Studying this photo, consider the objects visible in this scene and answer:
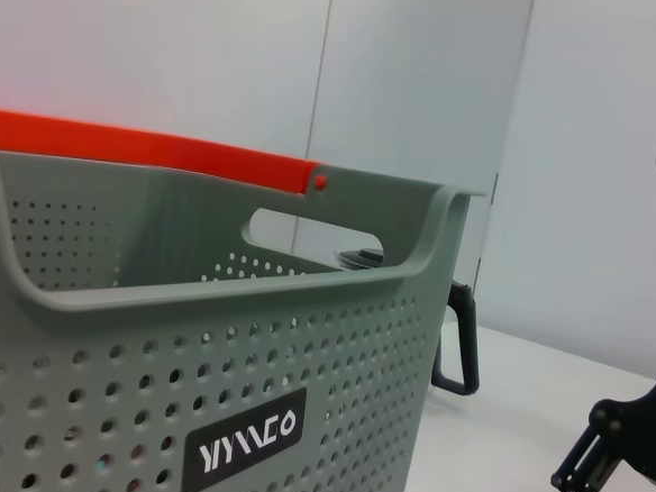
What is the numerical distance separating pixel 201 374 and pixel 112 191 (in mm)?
282

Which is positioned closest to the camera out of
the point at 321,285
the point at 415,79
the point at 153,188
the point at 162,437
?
the point at 162,437

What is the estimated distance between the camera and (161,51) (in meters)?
0.492

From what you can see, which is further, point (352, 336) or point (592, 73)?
point (592, 73)

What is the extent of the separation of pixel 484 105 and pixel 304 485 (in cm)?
72.3

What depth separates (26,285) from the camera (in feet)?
0.492

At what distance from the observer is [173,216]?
485mm

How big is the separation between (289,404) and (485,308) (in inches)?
30.35

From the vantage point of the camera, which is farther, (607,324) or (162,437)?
(607,324)

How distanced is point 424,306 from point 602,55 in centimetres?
69.8

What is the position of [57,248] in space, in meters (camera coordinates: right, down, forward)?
(-0.171, 0.002, 0.437)

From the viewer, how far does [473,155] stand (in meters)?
0.903

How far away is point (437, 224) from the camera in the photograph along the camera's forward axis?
302 millimetres

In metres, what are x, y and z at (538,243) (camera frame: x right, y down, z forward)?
(0.287, -0.004, 0.936)

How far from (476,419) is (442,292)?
27.1 cm

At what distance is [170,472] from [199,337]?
0.135ft

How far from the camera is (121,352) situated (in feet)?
0.592

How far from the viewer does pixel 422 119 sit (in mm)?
787

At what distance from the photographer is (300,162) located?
45.1 cm

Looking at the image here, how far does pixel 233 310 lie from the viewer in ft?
0.673

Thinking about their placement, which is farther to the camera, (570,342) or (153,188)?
(570,342)

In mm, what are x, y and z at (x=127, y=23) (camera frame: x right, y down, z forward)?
(-135, -150, 467)

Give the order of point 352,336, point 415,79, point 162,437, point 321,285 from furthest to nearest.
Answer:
point 415,79 > point 352,336 > point 321,285 > point 162,437
